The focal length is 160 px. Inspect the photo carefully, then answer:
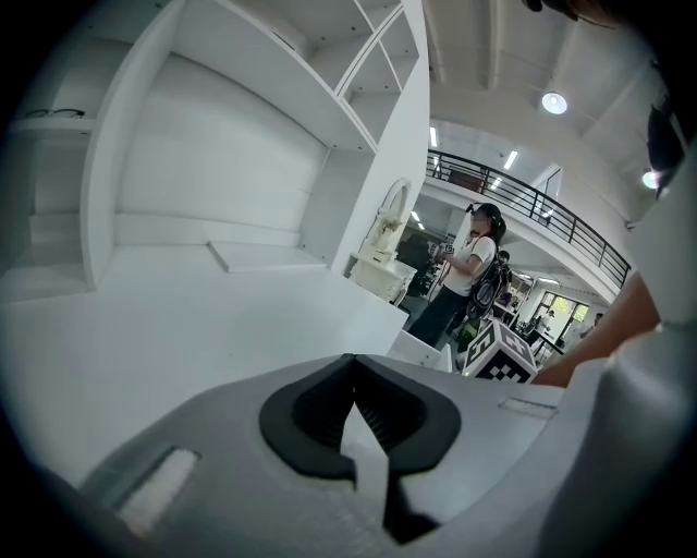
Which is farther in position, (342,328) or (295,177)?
(295,177)

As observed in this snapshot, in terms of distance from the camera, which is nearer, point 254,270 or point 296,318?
point 296,318

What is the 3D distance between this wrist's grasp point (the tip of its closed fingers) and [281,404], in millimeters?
70

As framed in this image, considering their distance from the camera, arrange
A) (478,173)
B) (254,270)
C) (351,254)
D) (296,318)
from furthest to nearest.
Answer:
(478,173)
(351,254)
(254,270)
(296,318)

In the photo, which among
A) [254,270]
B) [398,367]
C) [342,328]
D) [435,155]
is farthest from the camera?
[435,155]

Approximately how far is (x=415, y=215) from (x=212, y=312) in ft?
16.641

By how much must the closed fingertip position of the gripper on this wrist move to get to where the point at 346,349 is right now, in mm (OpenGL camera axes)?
(-15, -82, -182)

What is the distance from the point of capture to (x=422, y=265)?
246.9cm

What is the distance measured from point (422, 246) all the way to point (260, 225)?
2.427 m

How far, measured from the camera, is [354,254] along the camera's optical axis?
52.26 inches

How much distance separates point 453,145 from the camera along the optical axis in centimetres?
333.8

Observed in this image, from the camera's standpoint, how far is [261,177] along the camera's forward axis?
1.615ft

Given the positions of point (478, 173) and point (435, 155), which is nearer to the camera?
point (478, 173)

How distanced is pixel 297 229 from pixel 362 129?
508 millimetres

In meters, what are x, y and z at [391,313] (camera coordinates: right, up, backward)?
(0.135, -0.122, -0.529)

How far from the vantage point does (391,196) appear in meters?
1.383

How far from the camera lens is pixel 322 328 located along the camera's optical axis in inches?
12.66

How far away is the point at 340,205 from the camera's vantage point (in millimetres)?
652

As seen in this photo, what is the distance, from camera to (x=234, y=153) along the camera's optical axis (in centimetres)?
37.4

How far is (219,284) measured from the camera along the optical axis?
0.299m

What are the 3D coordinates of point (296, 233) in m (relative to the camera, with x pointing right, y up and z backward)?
(-0.254, 0.201, -0.741)

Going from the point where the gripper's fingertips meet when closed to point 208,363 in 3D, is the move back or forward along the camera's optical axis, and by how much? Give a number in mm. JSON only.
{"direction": "forward", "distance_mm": 44}

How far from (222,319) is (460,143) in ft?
18.746

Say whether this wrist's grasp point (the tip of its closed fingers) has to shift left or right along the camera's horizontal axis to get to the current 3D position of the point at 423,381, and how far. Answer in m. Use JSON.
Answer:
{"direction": "right", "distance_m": 0.025}

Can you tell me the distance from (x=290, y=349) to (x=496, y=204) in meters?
4.667

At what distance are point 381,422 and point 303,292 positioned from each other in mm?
384

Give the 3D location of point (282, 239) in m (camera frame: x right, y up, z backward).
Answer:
(-0.300, 0.164, -0.686)
